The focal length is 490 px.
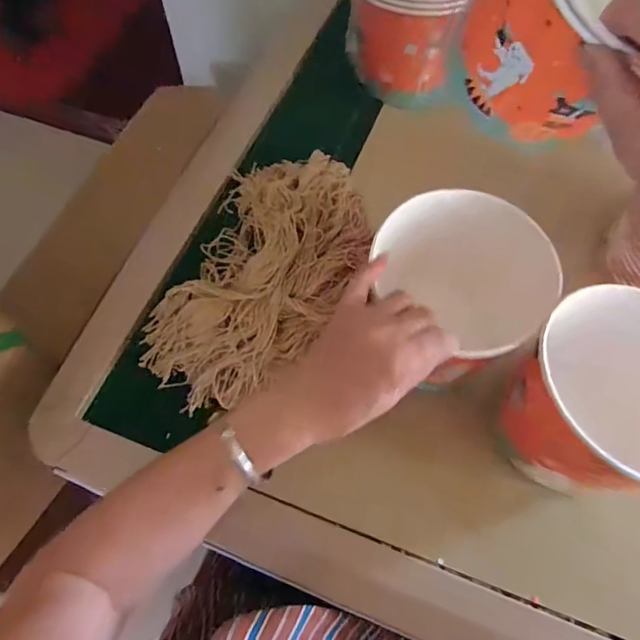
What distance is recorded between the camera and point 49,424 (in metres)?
0.48

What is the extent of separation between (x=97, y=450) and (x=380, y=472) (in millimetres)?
281

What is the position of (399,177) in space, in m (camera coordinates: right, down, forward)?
(0.112, -0.200, 0.694)

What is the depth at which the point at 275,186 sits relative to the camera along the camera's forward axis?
0.54 m

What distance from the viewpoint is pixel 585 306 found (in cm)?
40.4

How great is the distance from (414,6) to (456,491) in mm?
526

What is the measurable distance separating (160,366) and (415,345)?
0.29m

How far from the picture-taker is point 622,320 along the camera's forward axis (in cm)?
39.4

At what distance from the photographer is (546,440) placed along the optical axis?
419 mm

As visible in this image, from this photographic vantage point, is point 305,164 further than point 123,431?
Yes

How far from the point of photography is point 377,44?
2.079 ft

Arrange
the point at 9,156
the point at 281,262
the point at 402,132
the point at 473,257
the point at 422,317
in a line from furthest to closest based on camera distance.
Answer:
1. the point at 402,132
2. the point at 9,156
3. the point at 281,262
4. the point at 473,257
5. the point at 422,317

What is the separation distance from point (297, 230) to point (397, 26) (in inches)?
11.94

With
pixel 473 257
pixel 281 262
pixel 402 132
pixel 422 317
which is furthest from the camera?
pixel 402 132

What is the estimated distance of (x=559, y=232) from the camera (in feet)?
1.98

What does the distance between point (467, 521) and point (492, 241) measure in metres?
0.28

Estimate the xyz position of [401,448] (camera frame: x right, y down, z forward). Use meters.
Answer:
(0.082, 0.129, 0.488)

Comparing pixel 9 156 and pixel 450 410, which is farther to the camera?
pixel 9 156

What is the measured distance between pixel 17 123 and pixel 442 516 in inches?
24.62

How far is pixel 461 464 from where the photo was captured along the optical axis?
1.595 feet

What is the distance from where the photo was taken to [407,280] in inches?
19.10

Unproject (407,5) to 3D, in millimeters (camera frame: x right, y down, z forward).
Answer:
(99, -352, 553)

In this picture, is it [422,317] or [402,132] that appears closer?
[422,317]
